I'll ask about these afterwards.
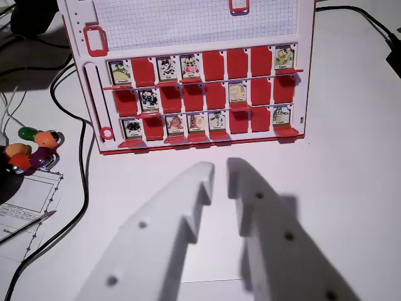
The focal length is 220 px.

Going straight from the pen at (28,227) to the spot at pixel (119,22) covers 29.6 cm.
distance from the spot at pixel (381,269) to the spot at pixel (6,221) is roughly 48.9 cm
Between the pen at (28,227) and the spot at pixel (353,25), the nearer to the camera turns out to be the pen at (28,227).
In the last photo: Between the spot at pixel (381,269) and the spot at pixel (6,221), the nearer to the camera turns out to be the spot at pixel (381,269).
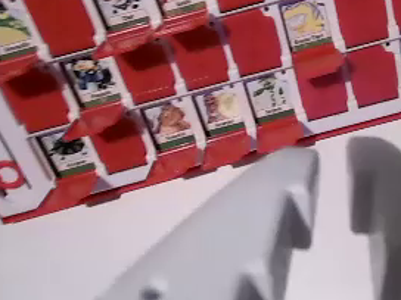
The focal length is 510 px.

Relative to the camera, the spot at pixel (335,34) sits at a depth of 27.5 cm.
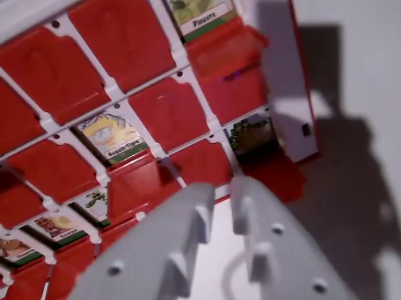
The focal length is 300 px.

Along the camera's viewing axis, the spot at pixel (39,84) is 11.9 cm out.
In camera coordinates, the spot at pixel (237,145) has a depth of 17.3 cm.
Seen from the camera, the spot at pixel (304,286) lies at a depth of 6.1 cm.
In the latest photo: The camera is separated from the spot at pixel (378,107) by 19.0 cm.
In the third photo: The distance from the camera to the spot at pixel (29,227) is 17.5 cm.
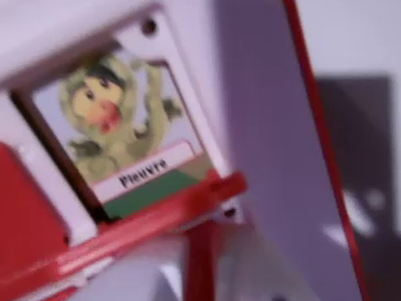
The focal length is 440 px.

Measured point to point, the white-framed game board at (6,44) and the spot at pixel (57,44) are 0.7 cm apart.
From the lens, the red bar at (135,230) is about 8.2 cm away.
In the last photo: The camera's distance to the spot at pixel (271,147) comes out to 8.3 cm.
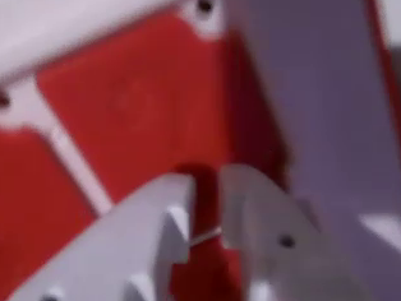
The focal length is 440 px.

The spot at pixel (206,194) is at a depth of 7.3 cm.
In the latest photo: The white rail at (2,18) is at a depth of 5.4 cm.
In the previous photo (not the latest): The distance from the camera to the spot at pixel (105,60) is 7.6 cm.
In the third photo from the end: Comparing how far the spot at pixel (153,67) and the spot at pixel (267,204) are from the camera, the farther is the spot at pixel (153,67).
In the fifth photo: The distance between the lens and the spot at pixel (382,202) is 8.0 cm.
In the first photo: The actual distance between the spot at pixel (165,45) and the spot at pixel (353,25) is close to 38.9 cm.
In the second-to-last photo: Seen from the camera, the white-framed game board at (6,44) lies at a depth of 6.6 cm.
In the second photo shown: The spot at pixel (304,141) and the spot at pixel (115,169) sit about 11.6 cm from each other.
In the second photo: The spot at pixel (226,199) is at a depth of 8.6 cm.
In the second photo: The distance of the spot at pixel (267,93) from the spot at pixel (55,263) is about 16.8 cm.
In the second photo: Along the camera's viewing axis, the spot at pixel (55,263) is 34.2 cm out.
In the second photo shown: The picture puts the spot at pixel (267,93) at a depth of 29.8 cm.
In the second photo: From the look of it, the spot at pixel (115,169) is 32.6 cm from the camera.
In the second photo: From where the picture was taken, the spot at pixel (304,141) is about 31.1 cm away.
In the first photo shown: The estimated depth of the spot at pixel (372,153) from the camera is 31.7 cm.
